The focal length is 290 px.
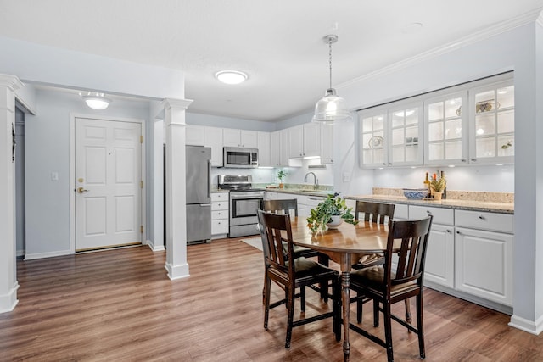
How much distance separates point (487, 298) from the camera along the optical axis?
2531mm

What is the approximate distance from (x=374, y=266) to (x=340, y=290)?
1.15 feet

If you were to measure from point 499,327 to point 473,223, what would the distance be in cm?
84

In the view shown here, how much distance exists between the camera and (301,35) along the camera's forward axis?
2568 mm

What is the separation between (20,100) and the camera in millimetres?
3377

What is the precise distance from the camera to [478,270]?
101 inches

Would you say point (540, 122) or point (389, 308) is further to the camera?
point (540, 122)

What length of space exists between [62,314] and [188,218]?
100 inches

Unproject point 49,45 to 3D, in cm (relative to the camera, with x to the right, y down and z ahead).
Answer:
(-214, -131, 277)

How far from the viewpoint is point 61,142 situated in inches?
170

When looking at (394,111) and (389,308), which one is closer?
(389,308)

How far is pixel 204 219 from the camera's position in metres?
5.09

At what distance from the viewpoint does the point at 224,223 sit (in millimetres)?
5410

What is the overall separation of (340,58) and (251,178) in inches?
147

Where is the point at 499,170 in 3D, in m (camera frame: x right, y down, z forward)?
(2.33, -0.10, 2.93)

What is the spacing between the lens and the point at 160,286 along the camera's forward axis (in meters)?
3.15

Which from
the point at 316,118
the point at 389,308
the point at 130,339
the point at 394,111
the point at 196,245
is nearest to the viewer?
the point at 389,308

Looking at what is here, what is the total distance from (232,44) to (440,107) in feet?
7.71

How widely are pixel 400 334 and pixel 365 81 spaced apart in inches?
112

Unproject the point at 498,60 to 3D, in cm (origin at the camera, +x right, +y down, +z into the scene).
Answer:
(192, -102, 243)

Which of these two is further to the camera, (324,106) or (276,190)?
(276,190)

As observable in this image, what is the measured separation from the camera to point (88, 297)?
287 centimetres

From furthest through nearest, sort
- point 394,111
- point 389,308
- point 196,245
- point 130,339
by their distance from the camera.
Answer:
point 196,245, point 394,111, point 130,339, point 389,308
